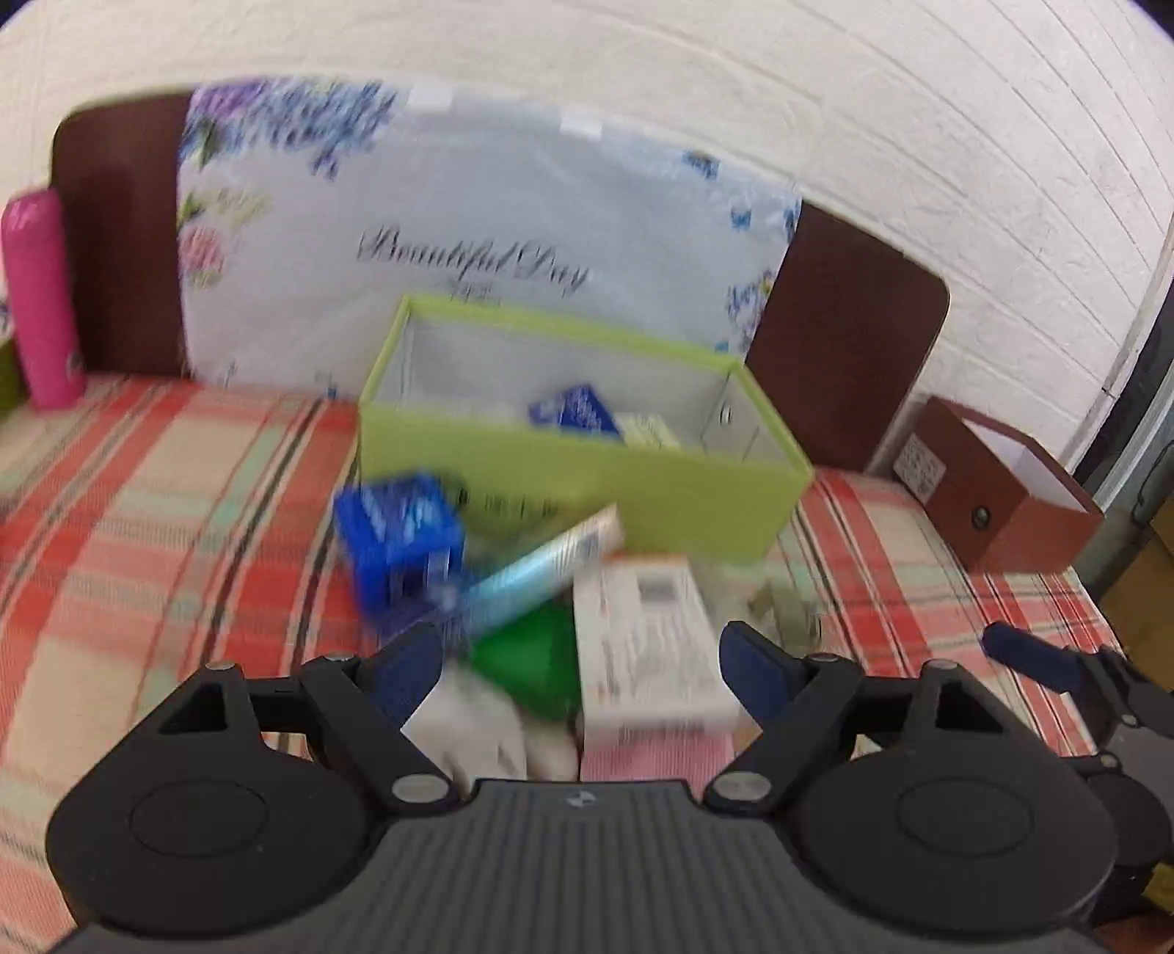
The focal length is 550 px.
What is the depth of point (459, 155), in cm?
31.9
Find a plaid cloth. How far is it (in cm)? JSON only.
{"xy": [165, 531], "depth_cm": 26.7}
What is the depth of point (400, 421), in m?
0.273
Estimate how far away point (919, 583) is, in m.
0.427
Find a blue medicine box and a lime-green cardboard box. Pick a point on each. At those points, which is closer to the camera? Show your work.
Blue medicine box: pixel (401, 531), depth ≈ 25.7 cm
Lime-green cardboard box: pixel (458, 372), depth ≈ 42.3 cm
Depths: 25.7 < 42.3
Closer to the camera: blue medicine box
